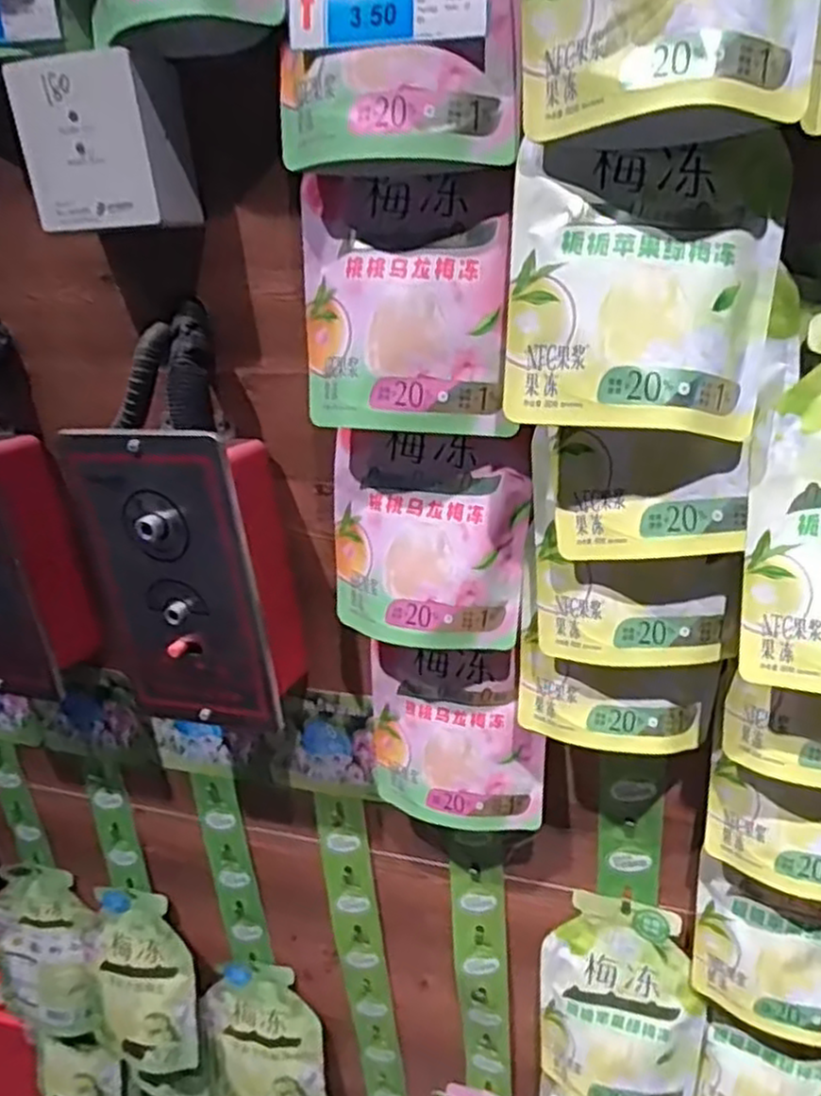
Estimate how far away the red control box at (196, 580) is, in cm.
51.6
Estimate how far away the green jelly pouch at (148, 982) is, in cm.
78.0
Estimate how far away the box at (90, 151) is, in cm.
41.6
